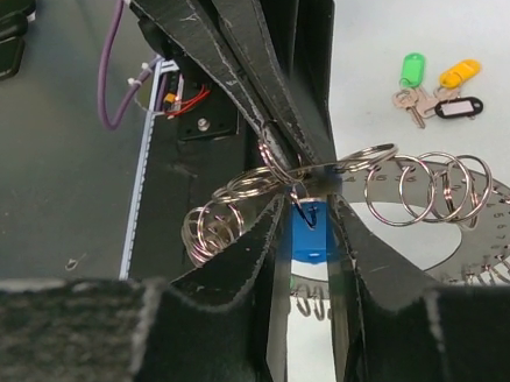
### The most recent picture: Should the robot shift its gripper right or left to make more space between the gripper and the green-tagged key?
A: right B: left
B

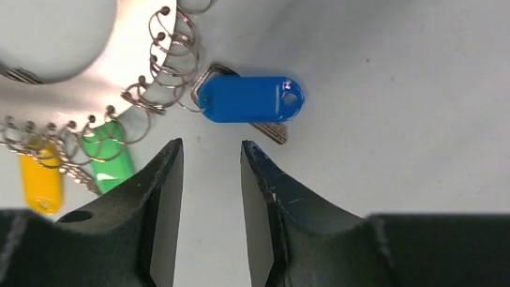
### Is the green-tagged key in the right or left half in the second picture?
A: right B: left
B

